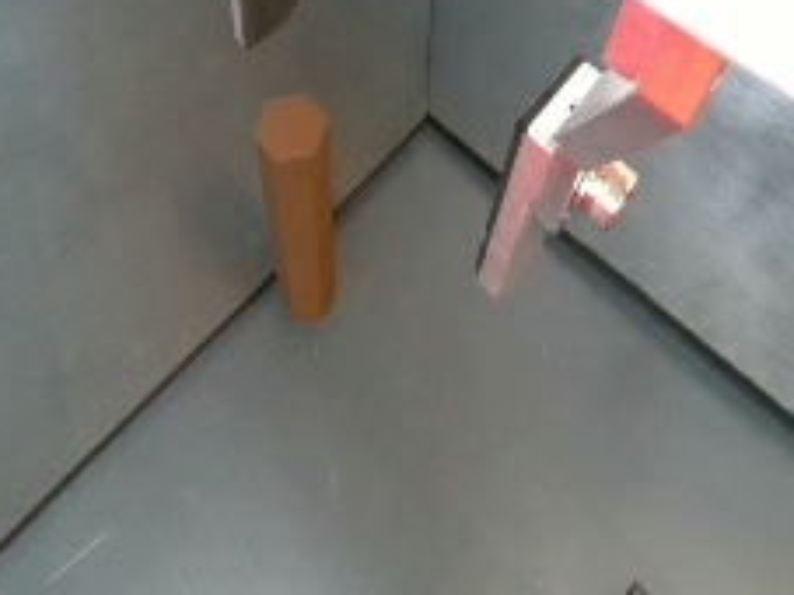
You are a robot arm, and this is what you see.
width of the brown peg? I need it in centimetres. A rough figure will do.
about 3 cm
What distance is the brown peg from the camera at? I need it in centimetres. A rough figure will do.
about 24 cm
